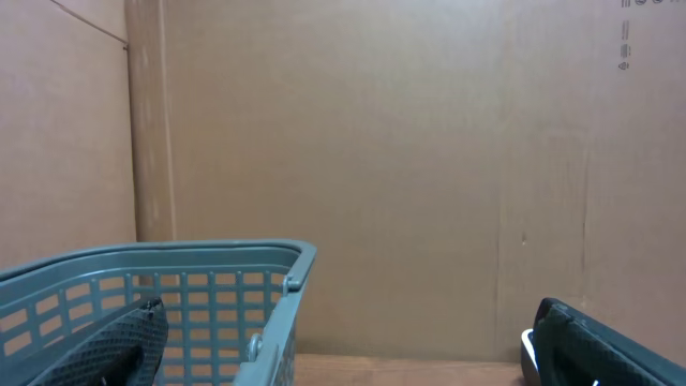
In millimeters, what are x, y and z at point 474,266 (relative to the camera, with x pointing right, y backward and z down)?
(238, -637, 133)

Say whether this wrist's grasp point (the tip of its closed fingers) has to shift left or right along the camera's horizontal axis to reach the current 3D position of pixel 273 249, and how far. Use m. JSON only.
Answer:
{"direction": "left", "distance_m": 0.073}

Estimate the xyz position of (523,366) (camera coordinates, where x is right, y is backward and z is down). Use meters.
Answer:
(0.308, -0.592, 0.296)

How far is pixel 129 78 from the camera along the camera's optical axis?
72.1 cm

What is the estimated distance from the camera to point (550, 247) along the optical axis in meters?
0.611

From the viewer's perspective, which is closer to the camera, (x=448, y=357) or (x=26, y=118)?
(x=26, y=118)

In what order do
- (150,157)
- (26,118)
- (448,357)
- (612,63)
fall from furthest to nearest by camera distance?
(150,157) → (448,357) → (612,63) → (26,118)

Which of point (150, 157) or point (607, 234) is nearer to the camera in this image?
point (607, 234)

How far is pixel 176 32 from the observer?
0.688m

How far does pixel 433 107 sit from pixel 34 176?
654mm

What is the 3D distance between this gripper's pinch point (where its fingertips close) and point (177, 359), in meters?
0.397

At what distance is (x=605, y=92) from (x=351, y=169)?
1.461ft

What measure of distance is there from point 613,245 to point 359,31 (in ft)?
1.905

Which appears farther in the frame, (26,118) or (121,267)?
(26,118)

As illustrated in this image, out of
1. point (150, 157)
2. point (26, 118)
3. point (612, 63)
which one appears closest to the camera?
point (26, 118)

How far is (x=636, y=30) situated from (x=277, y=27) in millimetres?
606

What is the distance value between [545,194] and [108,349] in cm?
66.5

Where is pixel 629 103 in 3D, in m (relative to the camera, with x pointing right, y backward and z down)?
(0.470, -0.567, -0.149)

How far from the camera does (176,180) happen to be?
723 millimetres

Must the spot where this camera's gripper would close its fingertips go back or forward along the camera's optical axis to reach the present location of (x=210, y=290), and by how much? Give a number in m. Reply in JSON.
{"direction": "forward", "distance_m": 0.299}

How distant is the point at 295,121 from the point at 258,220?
0.685ft

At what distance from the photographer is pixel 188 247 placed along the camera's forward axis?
0.397 m

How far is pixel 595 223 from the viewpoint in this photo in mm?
595

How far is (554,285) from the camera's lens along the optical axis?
0.618m

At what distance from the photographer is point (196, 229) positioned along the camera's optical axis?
0.728 meters

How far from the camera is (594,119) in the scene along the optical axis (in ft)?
1.895

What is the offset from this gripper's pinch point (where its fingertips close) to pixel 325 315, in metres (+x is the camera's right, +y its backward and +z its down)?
(-0.037, -0.602, 0.210)
